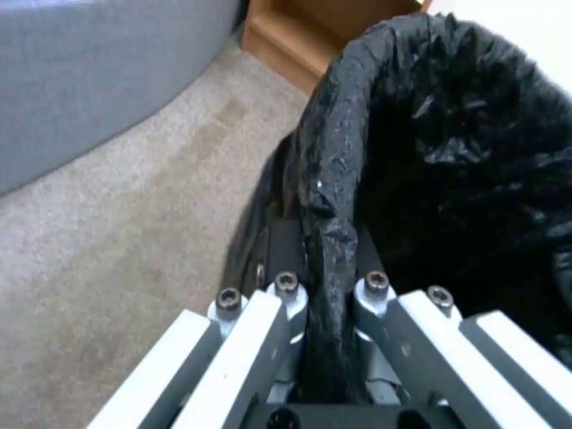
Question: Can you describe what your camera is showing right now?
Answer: My gripper is straddling the rim of a bin lined with a black plastic bag, with beige carpet, a grey curved surface and a piece of brown wooden furniture around it.

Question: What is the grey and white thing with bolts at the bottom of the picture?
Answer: It is my own gripper, with its jaws on either side of a black plastic rim.

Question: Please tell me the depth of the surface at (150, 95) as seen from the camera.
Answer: Maybe 51.4 centimeters.

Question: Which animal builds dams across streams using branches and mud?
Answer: A beaver.

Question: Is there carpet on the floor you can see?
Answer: Yes, the floor is covered with beige carpet.

